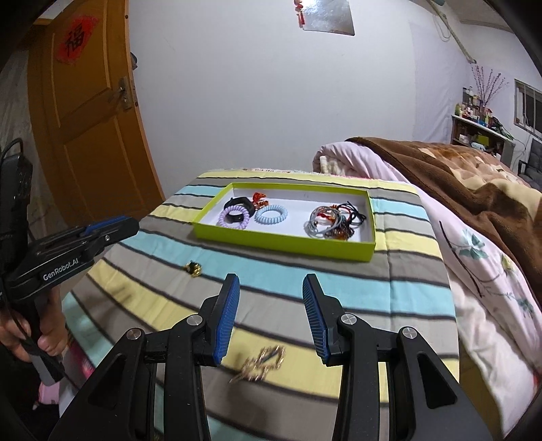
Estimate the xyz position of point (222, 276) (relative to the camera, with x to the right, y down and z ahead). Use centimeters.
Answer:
(-6.4, 6.6, 27.2)

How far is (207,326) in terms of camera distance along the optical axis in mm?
76

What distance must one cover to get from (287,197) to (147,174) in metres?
0.924

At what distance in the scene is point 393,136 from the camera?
139.8 centimetres

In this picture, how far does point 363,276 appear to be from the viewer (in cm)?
24.2

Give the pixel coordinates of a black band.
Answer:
(239, 201)

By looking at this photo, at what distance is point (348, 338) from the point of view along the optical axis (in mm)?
70

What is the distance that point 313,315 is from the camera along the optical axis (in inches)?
3.57

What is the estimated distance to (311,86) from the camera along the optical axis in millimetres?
1128

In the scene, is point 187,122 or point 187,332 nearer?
point 187,332

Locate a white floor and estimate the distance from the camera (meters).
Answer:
[296,219], 0.354 meters

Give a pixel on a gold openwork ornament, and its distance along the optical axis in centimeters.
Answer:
(263,365), 17.1 centimeters

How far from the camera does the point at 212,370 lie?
0.167 metres

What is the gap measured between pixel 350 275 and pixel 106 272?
15.88 inches

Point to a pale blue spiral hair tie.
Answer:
(271, 214)

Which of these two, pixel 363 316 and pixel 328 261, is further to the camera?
pixel 328 261

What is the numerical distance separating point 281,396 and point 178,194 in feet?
1.629

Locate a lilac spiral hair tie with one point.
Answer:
(234, 222)

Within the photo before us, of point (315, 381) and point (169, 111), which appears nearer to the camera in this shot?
point (315, 381)

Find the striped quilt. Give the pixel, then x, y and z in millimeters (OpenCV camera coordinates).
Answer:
(407, 282), at (176, 69, 217)

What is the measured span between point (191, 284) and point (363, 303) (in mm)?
221

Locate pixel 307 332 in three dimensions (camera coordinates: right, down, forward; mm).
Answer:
(40, 109, 196)

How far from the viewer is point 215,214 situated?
390 mm
